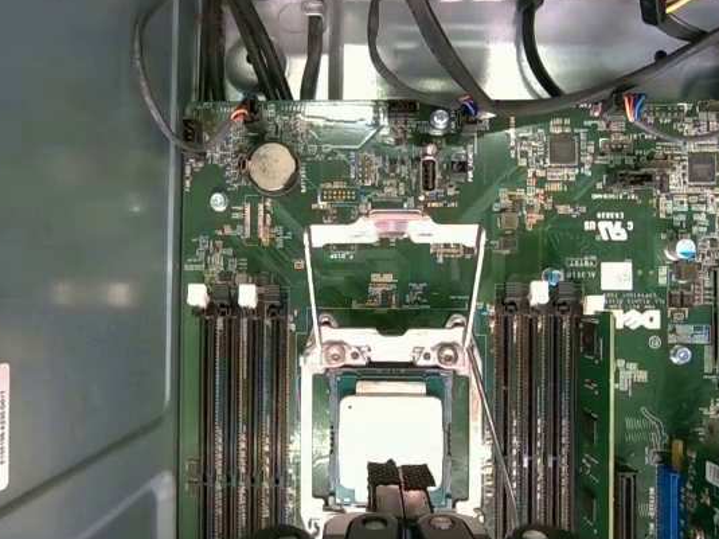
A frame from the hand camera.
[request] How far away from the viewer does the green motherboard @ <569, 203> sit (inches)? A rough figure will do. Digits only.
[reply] 9
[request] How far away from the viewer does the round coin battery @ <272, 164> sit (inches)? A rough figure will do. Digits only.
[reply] 9
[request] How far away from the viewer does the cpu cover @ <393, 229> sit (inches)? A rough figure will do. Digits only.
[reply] 9
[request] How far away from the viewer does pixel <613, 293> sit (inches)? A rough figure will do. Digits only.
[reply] 9
